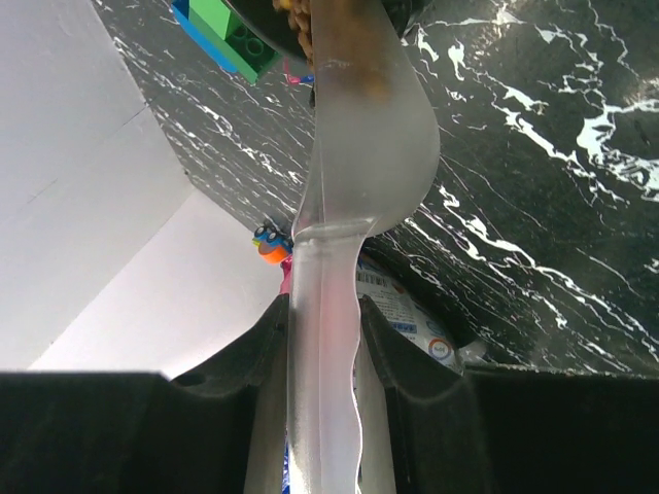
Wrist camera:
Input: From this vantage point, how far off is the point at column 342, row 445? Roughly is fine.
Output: 5 inches
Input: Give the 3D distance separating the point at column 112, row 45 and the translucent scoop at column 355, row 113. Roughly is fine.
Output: 23 inches
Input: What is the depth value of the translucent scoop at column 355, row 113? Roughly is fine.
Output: 5 inches
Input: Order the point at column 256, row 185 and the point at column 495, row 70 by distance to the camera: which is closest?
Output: the point at column 495, row 70
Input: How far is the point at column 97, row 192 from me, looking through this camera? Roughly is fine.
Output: 29 inches
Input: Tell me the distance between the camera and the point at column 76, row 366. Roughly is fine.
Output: 38 inches
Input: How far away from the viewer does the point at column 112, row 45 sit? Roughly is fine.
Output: 22 inches
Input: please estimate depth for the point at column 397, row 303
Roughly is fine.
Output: 19 inches
